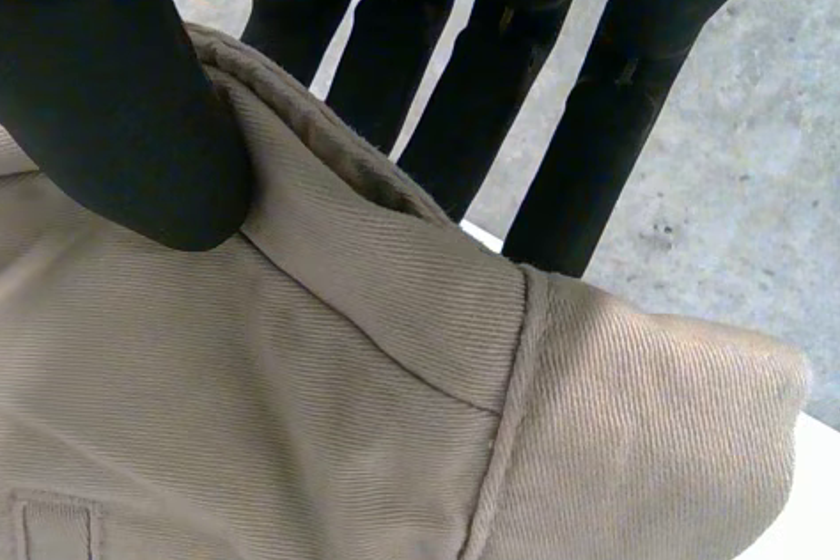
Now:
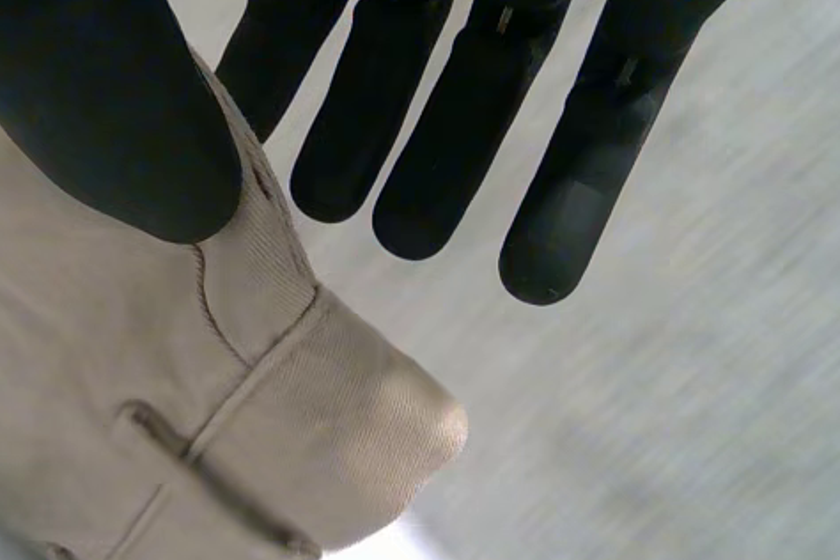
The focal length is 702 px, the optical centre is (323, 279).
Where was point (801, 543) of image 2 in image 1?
out of view
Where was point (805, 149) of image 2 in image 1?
out of view
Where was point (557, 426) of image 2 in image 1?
out of view
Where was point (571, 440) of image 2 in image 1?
out of view
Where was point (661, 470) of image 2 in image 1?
out of view
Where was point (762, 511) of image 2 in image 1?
out of view
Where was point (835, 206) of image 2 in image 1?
out of view
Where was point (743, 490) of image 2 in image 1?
out of view
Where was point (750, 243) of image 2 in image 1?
out of view
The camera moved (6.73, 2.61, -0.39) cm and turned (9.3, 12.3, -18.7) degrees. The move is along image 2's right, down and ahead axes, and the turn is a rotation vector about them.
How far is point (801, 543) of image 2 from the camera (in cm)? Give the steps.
In image 1: out of view, so can't triangulate
Depth by eye ≈ 52.9 cm
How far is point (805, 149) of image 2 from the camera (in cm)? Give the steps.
In image 1: out of view, so can't triangulate
Depth by eye ≈ 53.2 cm
